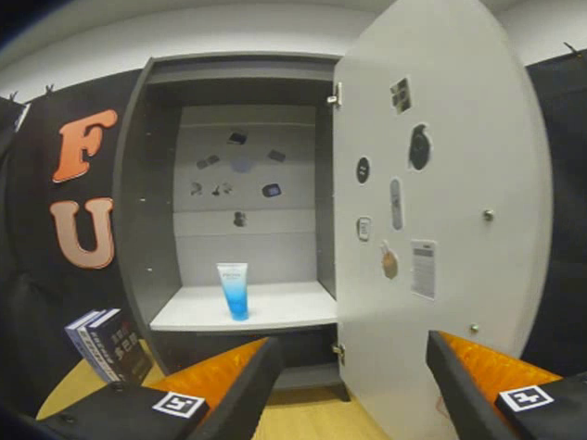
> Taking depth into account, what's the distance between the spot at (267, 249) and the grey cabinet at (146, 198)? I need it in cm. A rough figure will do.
~35 centimetres
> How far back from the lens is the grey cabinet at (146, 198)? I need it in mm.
~572 millimetres
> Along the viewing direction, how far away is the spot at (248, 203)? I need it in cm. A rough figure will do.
~79 centimetres
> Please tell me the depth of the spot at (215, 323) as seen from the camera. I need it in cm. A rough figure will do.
~54 centimetres
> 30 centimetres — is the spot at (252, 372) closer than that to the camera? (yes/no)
yes
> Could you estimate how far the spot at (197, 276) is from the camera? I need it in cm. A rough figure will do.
~76 centimetres
